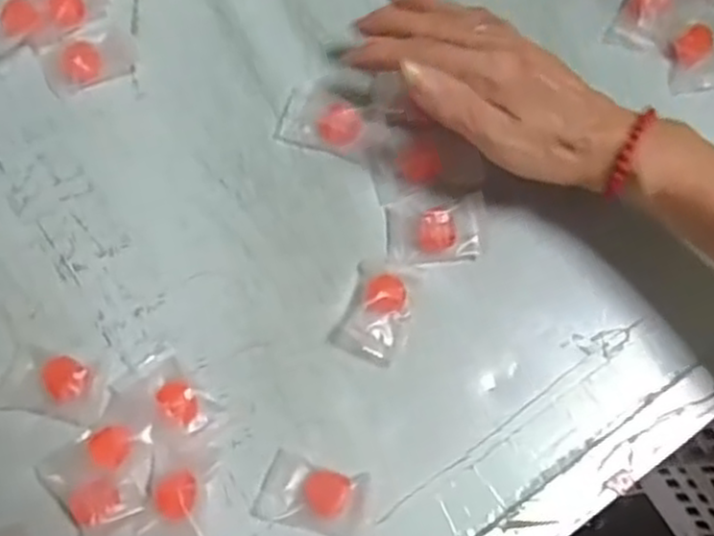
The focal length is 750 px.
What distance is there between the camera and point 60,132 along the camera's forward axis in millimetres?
416

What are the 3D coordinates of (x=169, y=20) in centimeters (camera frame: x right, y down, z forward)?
(-10.9, -14.3, 43.6)

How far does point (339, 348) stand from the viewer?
1.255 feet

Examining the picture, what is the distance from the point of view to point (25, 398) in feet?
1.224

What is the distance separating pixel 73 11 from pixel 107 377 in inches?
8.21

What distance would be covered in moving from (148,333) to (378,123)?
0.544ft

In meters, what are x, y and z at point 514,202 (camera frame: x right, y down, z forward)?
(0.083, -0.035, 0.397)

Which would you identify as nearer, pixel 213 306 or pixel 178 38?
pixel 213 306

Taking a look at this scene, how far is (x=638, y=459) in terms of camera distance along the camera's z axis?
36.9 cm

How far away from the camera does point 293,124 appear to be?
0.413 meters

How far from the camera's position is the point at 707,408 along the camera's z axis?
380mm

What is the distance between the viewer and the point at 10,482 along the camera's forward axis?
1.179 ft

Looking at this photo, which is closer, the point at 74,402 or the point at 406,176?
the point at 74,402

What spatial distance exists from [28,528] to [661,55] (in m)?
0.420

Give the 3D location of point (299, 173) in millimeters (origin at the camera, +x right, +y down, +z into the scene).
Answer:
(-31, -51, 409)

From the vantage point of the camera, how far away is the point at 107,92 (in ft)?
1.384

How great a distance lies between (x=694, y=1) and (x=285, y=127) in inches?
9.95

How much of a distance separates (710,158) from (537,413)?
0.145m

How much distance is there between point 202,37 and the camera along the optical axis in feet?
1.419

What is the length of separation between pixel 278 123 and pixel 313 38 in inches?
2.21

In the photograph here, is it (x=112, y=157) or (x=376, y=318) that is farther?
(x=112, y=157)
